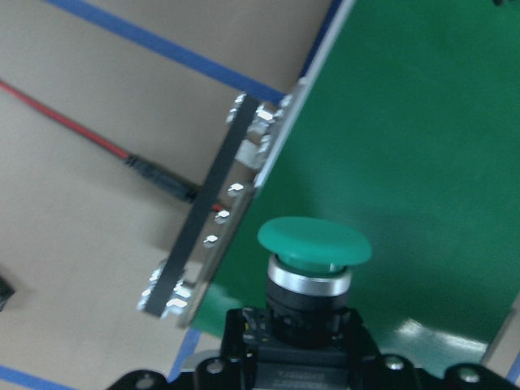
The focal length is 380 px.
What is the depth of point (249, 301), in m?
0.189
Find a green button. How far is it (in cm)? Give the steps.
Pixel: (313, 245)
Endpoints: (259, 240), (370, 250)
Size in the image = √((370 - 259)² + (250 - 240)²) = 111 px
Actual size ≈ 4.0 cm
Depth = focal length · actual size / size in the image = 380 · 4.0 / 111 = 13.7 cm
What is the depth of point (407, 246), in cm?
19.1
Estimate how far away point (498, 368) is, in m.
0.288
